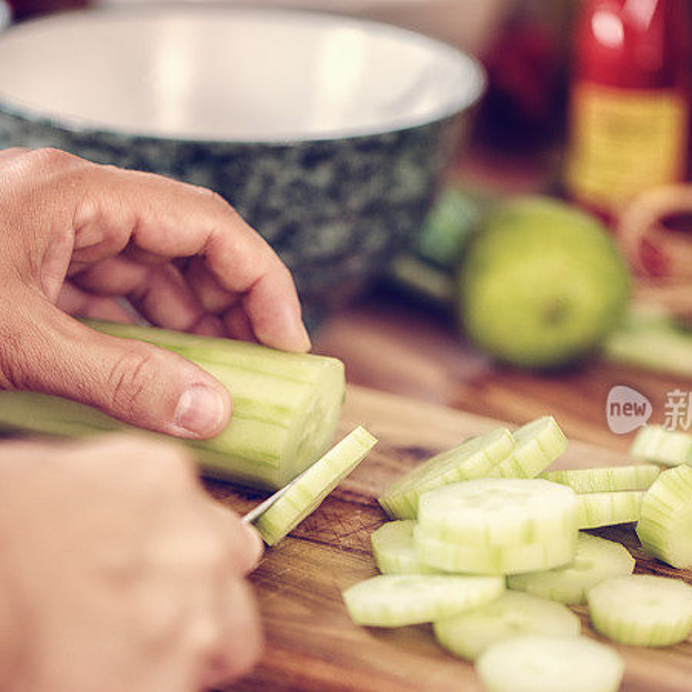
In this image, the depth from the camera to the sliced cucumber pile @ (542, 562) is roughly 46.9cm.
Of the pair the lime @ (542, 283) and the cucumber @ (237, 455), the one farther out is the lime.
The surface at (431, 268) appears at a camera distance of 71.2cm.
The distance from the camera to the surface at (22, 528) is 36.5cm.
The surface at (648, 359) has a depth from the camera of 65.9cm.
